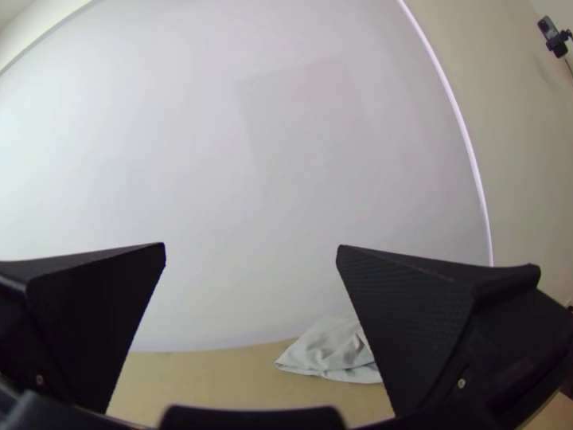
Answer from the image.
Depth ordering question: the spot at (270, 204) in front of the t-shirt at (333, 350) relative to the camera? Answer in JSON. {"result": false}
Depth ordering question: the spot at (238, 205) in front of the spot at (305, 388) relative to the camera? Answer in JSON. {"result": false}
Depth ordering question: the spot at (193, 368) in front of the spot at (355, 273) relative to the camera? Answer in JSON. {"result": false}
